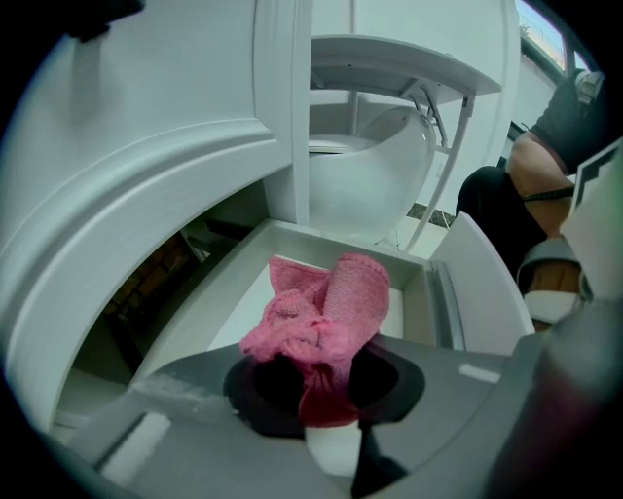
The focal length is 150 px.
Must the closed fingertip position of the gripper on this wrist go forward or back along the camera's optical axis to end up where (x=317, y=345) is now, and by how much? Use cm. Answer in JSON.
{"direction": "back", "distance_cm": 5.2}

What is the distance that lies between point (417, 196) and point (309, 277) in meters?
0.62

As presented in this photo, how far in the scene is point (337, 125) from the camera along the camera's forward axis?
0.74 m

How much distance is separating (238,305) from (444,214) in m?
1.26

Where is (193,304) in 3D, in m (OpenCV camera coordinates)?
(-0.111, 0.048, 0.108)

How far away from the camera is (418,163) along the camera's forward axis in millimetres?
400

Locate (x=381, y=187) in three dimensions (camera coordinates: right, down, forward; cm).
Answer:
(22.8, -22.3, 45.9)

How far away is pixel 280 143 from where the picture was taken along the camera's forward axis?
4.91 inches

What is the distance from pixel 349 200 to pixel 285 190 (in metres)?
0.36

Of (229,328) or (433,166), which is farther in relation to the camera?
(433,166)

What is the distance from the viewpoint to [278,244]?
0.22 meters

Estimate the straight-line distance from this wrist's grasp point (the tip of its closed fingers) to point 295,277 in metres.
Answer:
0.04

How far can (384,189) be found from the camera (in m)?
0.47

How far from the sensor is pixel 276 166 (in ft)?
0.43

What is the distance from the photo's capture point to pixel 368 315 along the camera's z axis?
0.228 ft

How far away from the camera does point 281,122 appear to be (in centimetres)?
11.3

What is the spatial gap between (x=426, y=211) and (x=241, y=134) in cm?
66.1

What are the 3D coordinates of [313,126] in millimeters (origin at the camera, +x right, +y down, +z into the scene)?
(-7, -816, 781)

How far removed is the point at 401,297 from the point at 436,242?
87.2 centimetres

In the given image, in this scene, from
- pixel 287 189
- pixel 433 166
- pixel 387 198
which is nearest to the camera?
pixel 287 189

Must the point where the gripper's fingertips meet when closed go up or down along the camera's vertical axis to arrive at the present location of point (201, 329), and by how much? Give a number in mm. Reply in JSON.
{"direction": "down", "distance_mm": 24}

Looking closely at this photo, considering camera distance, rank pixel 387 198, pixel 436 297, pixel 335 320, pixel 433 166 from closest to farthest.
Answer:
pixel 335 320
pixel 436 297
pixel 387 198
pixel 433 166

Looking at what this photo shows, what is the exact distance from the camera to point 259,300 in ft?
0.56

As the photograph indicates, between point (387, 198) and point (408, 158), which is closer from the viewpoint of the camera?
point (408, 158)

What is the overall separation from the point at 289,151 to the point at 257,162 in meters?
0.06

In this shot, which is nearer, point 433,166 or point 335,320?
point 335,320

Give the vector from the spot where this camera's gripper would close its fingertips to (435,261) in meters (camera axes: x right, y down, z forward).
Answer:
(0.130, -0.042, 0.030)
